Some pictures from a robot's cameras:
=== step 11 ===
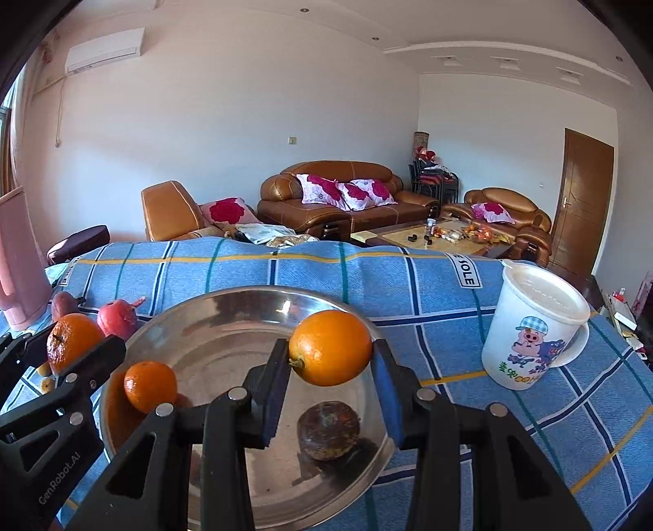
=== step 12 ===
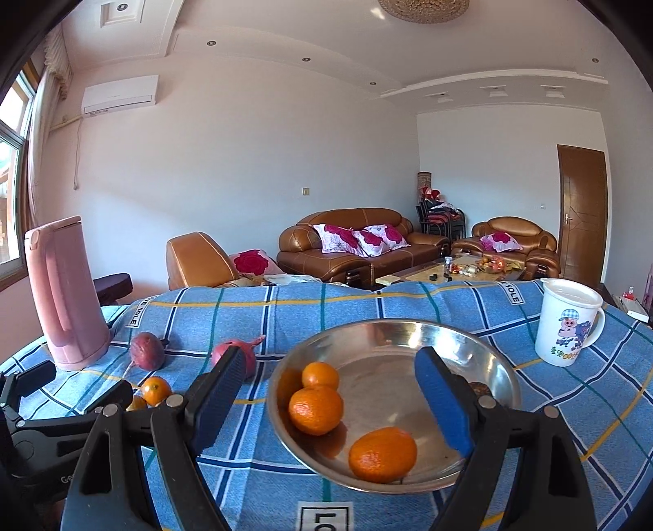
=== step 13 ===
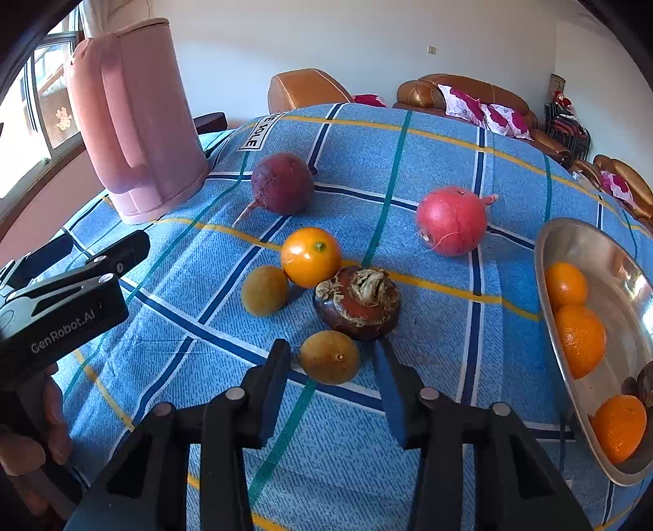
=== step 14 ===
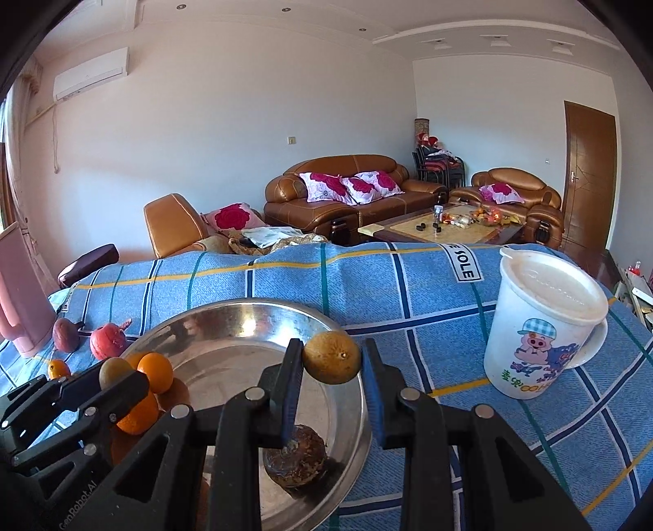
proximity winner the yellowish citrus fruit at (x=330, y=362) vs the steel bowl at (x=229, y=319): the yellowish citrus fruit
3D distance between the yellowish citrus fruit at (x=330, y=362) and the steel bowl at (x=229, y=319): 16.6 cm
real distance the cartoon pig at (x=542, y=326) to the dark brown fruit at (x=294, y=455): 16.7 cm
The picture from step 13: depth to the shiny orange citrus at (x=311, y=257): 13.0 cm
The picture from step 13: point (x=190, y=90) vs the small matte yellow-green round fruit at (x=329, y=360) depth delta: 131.1 cm
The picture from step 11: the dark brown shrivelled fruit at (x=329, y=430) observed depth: 13.2 cm
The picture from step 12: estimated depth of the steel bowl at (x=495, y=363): 20.6 cm
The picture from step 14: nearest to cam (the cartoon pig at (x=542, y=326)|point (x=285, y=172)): the cartoon pig at (x=542, y=326)
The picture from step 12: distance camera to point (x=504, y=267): 162.0 cm
